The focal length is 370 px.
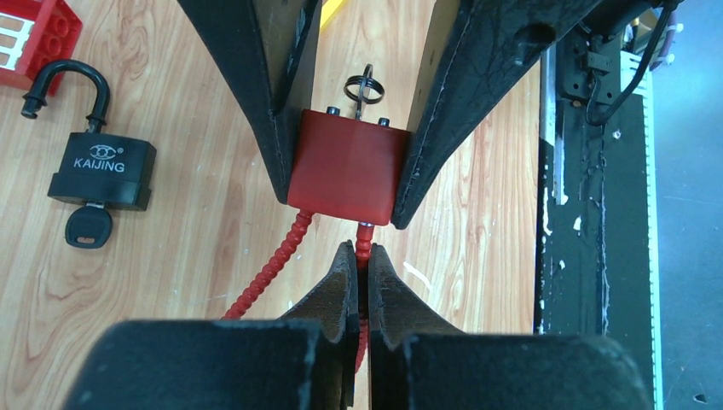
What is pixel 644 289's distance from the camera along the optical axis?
1.155ft

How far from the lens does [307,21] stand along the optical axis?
0.096 m

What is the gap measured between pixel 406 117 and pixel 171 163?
0.646 ft

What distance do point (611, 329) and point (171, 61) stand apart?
44.8 centimetres

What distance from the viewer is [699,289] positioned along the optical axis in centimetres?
36.6

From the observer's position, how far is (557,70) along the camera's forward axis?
0.373 metres

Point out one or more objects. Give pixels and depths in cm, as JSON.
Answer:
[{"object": "black padlock", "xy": [102, 171], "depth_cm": 24.5}]

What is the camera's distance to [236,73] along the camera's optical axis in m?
0.078

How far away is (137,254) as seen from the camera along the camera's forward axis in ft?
0.872

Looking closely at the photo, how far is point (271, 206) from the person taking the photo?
0.959 feet

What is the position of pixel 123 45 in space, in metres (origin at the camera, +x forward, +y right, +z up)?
(0.288, -0.193, 0.128)

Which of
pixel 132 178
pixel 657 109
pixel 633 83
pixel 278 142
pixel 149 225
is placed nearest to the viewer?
pixel 278 142

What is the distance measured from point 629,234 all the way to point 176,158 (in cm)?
41.7

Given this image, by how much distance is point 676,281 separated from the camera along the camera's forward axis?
14.24 inches

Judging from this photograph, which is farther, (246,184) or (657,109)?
(657,109)

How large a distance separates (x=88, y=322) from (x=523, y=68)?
30.7 centimetres

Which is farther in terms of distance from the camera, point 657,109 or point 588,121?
point 657,109

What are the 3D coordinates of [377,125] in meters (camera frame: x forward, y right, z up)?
(0.107, 0.003, 0.024)
